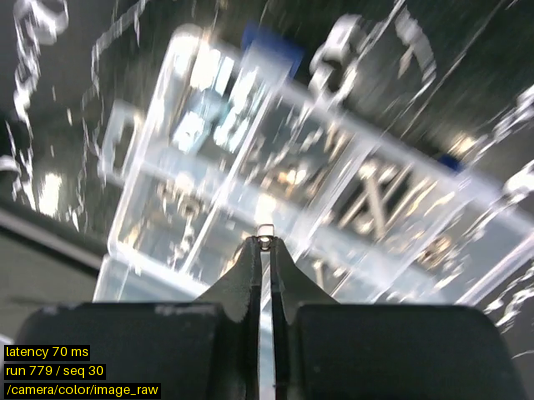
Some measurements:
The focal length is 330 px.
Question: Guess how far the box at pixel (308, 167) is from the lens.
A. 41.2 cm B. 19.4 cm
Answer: B. 19.4 cm

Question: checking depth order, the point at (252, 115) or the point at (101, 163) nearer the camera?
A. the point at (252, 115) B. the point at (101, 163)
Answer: A. the point at (252, 115)

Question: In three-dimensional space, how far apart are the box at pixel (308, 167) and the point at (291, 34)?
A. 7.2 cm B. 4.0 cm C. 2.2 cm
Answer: A. 7.2 cm

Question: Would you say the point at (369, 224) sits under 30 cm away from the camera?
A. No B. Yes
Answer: B. Yes

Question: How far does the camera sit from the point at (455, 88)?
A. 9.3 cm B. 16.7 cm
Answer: B. 16.7 cm

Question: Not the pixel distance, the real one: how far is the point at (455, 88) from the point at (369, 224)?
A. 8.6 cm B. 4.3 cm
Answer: A. 8.6 cm

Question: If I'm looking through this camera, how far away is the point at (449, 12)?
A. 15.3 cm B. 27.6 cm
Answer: A. 15.3 cm

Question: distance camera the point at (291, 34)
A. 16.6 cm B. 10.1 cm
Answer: A. 16.6 cm

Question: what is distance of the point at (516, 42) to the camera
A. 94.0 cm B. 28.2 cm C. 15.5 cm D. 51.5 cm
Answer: C. 15.5 cm

